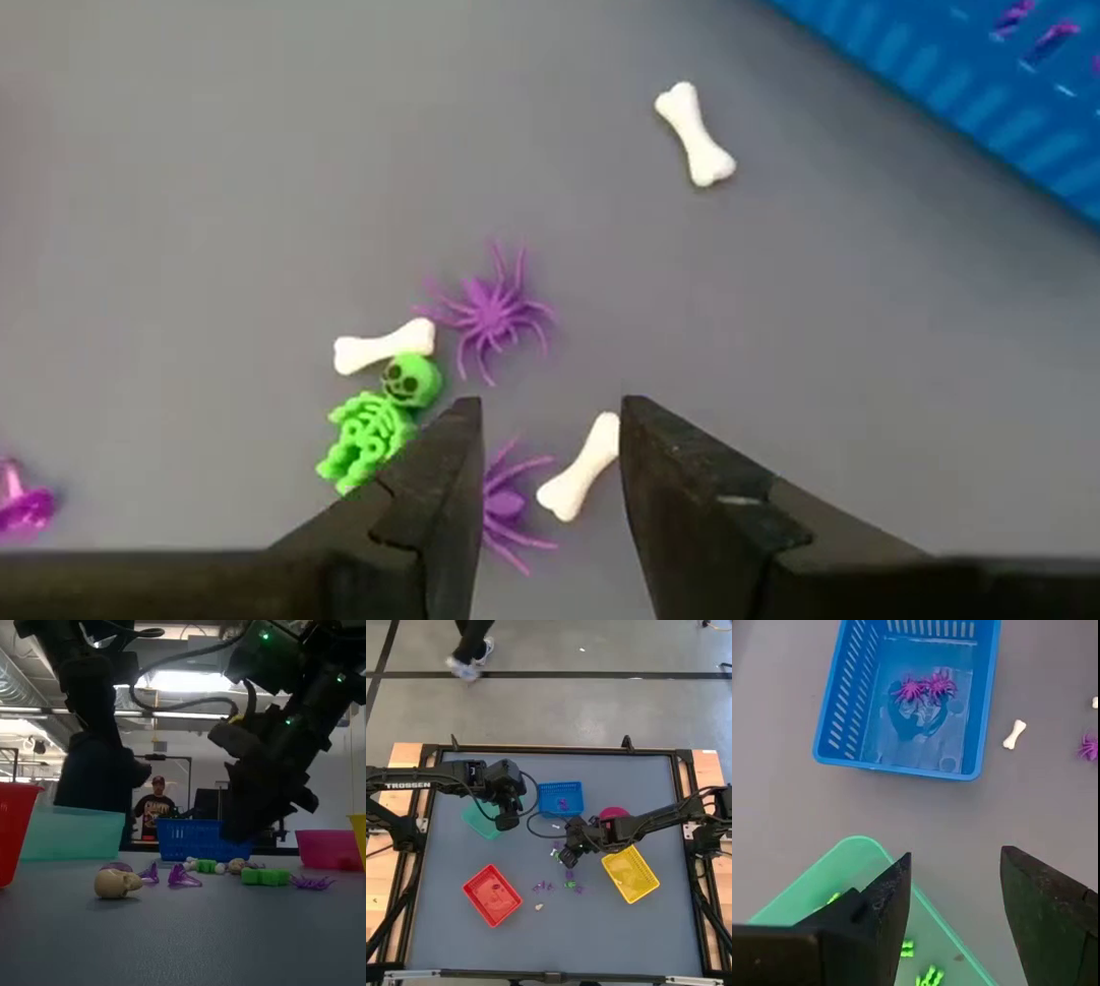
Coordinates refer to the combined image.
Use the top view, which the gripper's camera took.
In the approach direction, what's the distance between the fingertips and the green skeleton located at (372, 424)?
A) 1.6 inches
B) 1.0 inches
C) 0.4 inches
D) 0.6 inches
B
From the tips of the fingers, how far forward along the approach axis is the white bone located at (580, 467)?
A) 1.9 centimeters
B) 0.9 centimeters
A
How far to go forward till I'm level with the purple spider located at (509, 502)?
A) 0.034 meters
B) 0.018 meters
B
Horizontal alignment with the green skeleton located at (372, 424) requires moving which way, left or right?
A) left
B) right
A
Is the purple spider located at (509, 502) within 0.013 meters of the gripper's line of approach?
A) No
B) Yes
A
